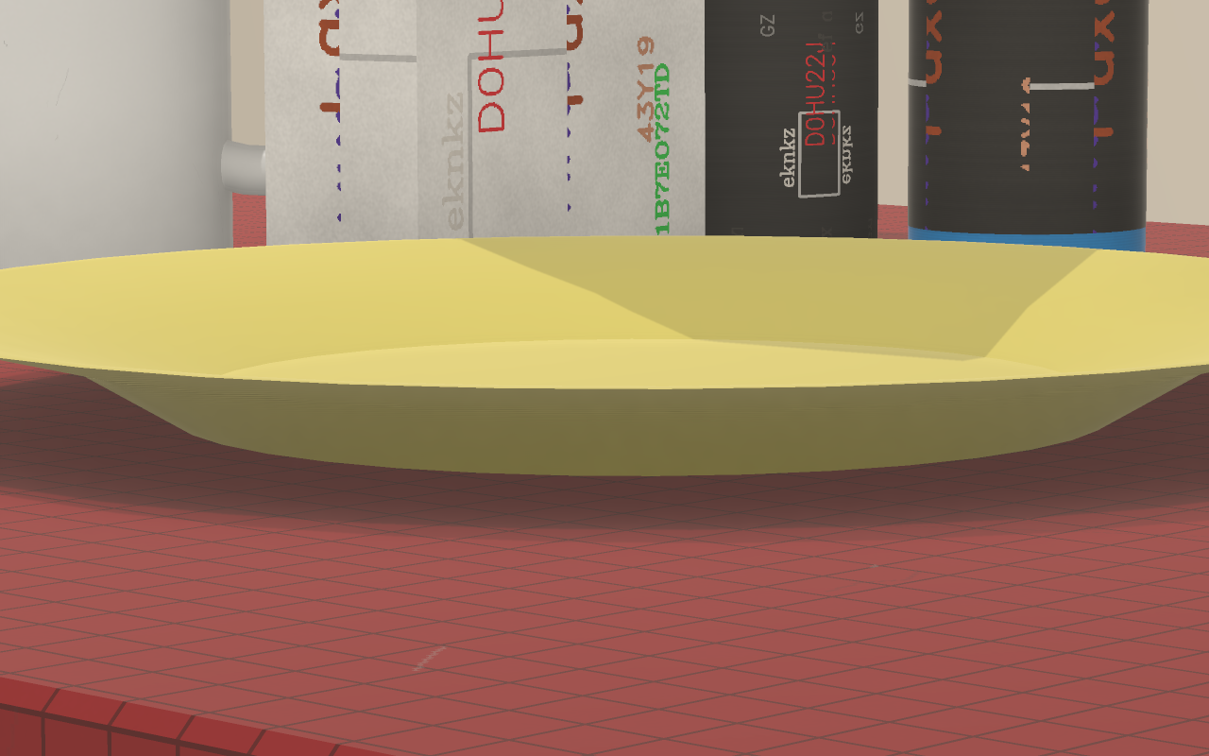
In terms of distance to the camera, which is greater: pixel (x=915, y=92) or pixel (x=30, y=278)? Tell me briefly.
Between pixel (x=915, y=92) and pixel (x=30, y=278), the object deeper in the scene is pixel (x=915, y=92).
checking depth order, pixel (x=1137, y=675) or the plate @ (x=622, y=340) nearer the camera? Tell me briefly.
Looking at pixel (x=1137, y=675) and the plate @ (x=622, y=340), the camera sits closer to pixel (x=1137, y=675).
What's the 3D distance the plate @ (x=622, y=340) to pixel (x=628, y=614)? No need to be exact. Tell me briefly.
distance from the plate @ (x=622, y=340) to pixel (x=628, y=614) is roughly 24 cm
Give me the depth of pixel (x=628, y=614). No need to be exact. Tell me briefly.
Pixel (x=628, y=614) has a depth from the camera of 46 cm.
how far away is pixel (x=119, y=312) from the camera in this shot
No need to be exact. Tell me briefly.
The camera is separated from pixel (x=119, y=312) by 67 cm.
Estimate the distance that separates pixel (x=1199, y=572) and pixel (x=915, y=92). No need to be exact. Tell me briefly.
The distance of pixel (x=1199, y=572) from pixel (x=915, y=92) is about 31 cm.
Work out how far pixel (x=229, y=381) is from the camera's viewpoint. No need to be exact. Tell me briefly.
Along the camera's viewing axis, pixel (x=229, y=381) is 53 cm out.
